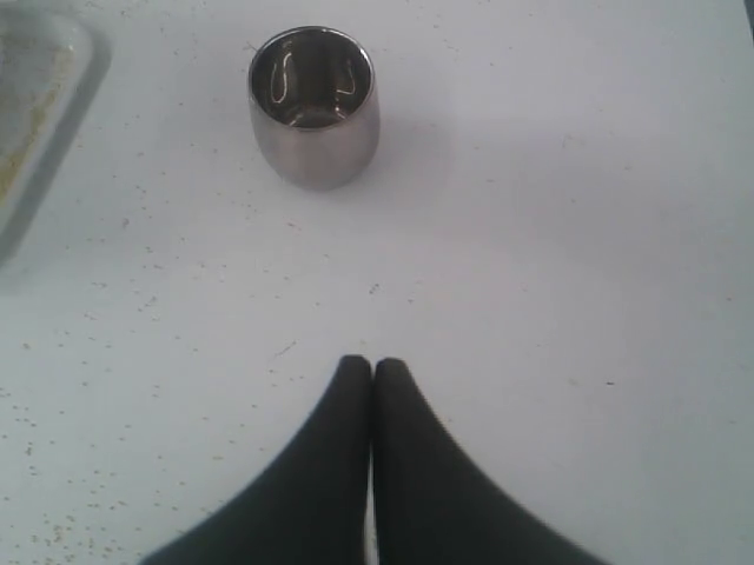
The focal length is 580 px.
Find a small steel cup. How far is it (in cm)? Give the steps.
Pixel: (312, 88)
Edge pixels: (304, 27), (324, 187)
Size in the image = sqrt((324 - 304)^2 + (187 - 27)^2) = 161 px
Physical size ≈ 8.8 cm
Depth = focal length * physical size / size in the image = 580 * 8.8 / 161 = 31.7 cm
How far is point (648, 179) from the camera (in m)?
0.37
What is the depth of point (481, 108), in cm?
39.2
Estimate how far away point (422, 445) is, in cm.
8.4
